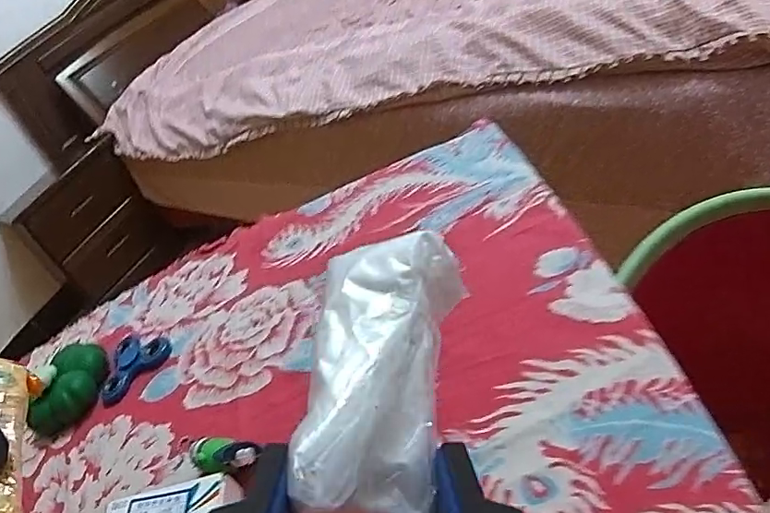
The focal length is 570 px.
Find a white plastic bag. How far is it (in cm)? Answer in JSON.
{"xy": [361, 447], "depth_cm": 11.0}
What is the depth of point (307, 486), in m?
0.105
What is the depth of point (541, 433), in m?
0.237
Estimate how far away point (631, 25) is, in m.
0.613
